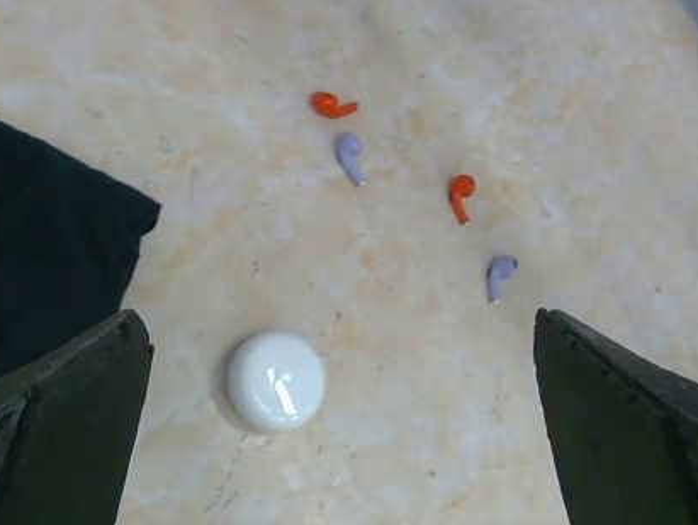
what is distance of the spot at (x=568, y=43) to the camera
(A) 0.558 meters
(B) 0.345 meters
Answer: A
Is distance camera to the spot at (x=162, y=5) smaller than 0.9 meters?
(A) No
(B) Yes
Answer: B
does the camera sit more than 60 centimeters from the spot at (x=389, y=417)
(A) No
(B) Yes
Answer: A
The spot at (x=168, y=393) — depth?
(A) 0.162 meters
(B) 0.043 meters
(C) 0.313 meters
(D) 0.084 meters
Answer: C
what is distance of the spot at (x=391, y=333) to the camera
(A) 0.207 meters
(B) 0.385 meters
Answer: B
